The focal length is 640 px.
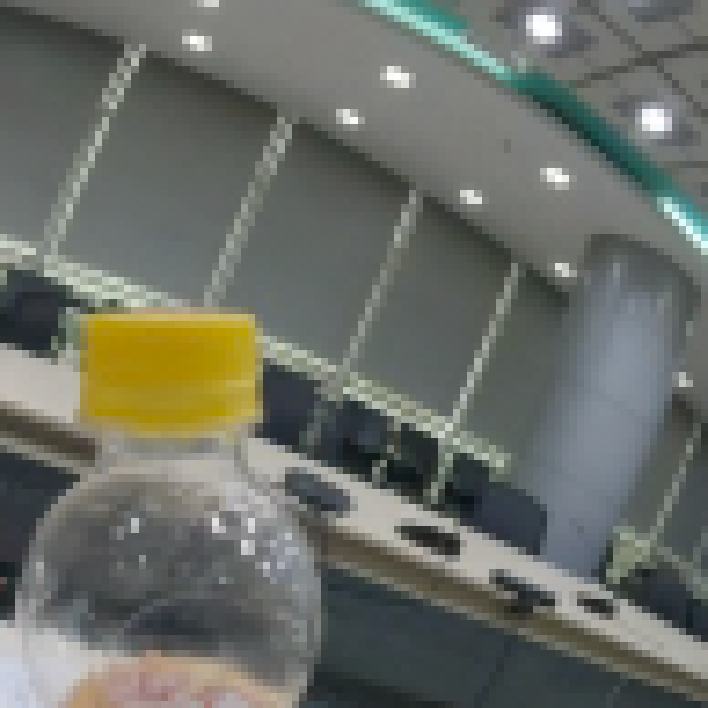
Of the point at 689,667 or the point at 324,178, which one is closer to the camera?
the point at 689,667

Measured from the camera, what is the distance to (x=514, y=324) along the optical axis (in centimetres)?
668.9

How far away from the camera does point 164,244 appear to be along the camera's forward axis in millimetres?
4981

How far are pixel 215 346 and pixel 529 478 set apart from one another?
4.570m

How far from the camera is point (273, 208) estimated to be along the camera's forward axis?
5.366m

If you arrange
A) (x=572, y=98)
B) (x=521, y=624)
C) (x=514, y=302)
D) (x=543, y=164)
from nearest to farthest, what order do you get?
(x=521, y=624), (x=572, y=98), (x=543, y=164), (x=514, y=302)

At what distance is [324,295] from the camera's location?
5695 mm

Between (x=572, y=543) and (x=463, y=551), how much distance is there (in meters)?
2.472

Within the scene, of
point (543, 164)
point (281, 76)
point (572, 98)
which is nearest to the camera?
point (572, 98)

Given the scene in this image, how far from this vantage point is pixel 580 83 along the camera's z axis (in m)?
2.971

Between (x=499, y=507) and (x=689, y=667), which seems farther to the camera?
(x=499, y=507)

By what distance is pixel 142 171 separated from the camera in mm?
4810

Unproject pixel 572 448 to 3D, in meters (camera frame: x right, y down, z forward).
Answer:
(1.565, 0.560, 4.289)

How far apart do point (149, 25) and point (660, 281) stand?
13.262 feet

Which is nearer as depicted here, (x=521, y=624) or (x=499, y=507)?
(x=521, y=624)

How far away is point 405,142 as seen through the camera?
16.193 ft

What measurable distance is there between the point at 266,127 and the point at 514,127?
7.486 feet

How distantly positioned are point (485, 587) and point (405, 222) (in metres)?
4.580

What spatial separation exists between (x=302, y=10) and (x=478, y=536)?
2976mm

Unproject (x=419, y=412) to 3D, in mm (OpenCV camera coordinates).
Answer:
(656, 545, 6323)

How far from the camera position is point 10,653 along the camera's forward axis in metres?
0.433

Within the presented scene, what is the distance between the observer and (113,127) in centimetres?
465.3

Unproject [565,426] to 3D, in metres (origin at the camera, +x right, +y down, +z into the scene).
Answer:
(1.522, 0.422, 4.357)
